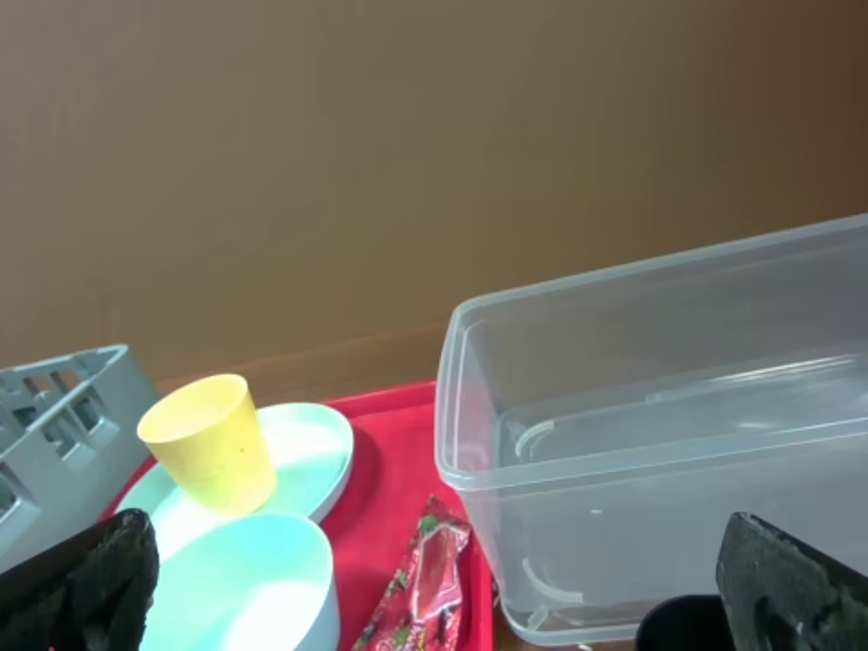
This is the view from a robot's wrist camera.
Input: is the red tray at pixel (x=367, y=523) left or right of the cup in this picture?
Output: right
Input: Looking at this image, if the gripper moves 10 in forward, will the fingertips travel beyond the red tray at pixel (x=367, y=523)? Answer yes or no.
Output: yes
